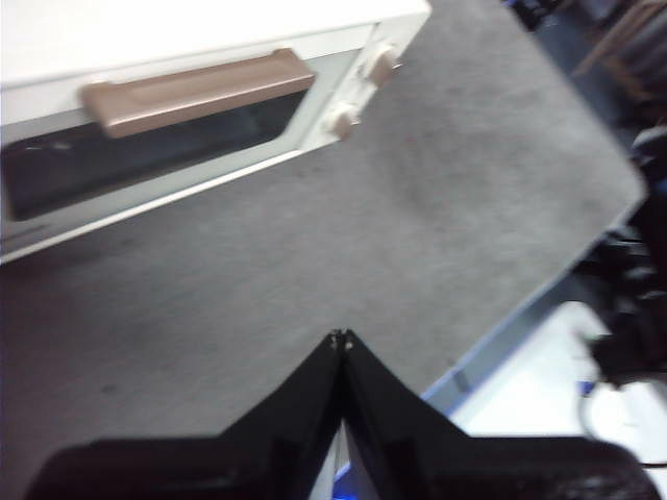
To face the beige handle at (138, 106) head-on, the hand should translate 10.1 centimetres left and 5.5 centimetres up.
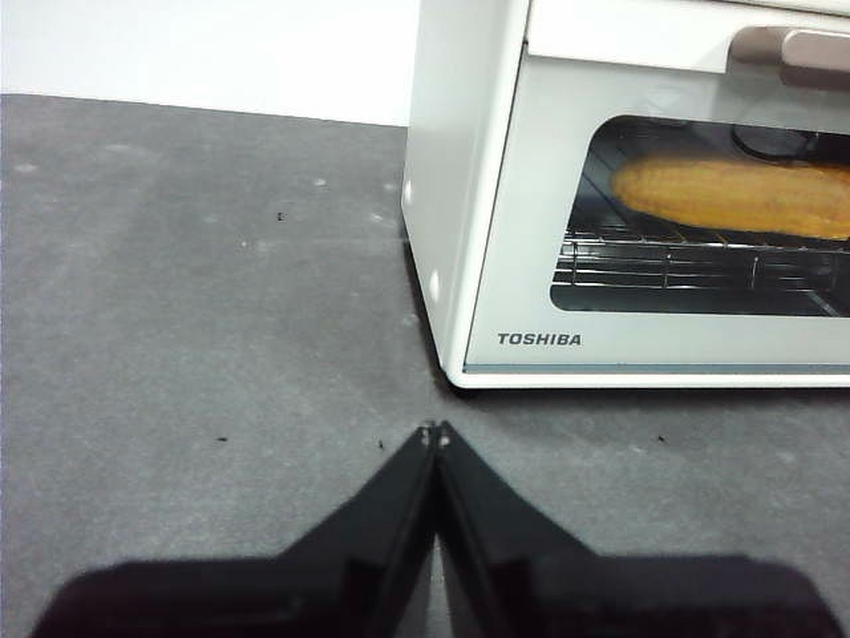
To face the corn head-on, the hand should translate 11.4 centimetres right and 3.2 centimetres up.
